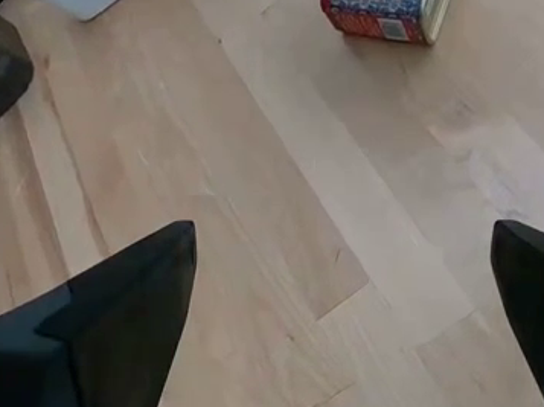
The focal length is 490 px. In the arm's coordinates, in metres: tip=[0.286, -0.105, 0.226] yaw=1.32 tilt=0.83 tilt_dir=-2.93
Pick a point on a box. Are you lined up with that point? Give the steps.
Box: pixel (384, 0)
Where the gripper would land if it went straight down: (476, 300)
Offset right in the image ~ -0.030 m
Offset up in the image ~ 0.198 m
Image right, in the arm's axes = (cos(yaw), sin(yaw)) = (cos(1.32), sin(1.32)) = (0.248, 0.969)
Image up, in the arm's axes = (-sin(yaw), cos(yaw)) = (-0.969, 0.248)
Move = offset right * image right + offset up * image up = -0.030 * (0.248, 0.969) + 0.198 * (-0.969, 0.248) = (-0.199, 0.020) m
Goal = tip + move = (0.286, -0.105) + (-0.199, 0.020) = (0.087, -0.085) m
Distance to move = sqrt((-0.199)**2 + 0.020**2) = 0.200 m
Lined up (within 0.02 m)? 0.200 >= 0.02, so no
